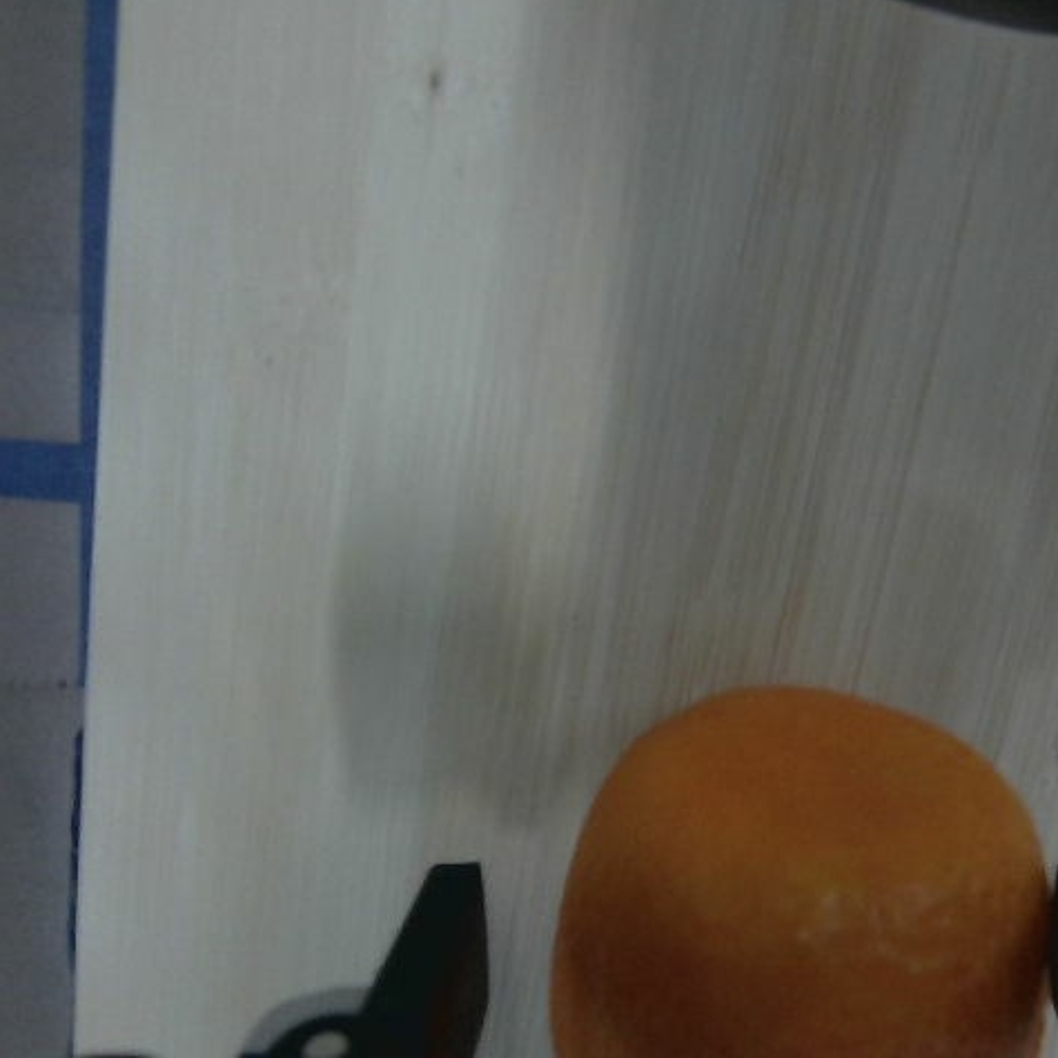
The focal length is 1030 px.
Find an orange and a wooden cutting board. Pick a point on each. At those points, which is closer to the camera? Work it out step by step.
Orange: at (809, 878), depth ≈ 12.6 cm
Wooden cutting board: at (595, 357), depth ≈ 16.2 cm
Comparison: 12.6 < 16.2
Closer: orange
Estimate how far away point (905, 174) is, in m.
0.163
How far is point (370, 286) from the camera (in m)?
0.155
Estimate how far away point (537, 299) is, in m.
0.159
